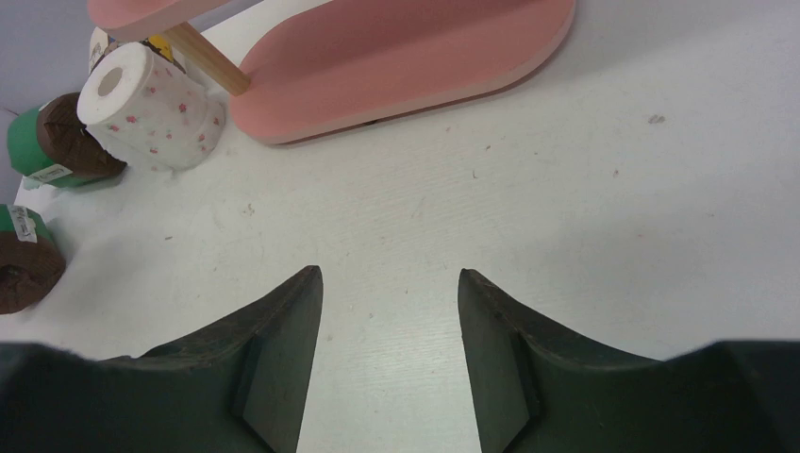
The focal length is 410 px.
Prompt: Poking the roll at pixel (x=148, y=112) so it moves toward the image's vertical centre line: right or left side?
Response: Left

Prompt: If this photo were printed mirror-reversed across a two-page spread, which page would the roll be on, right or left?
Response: Right

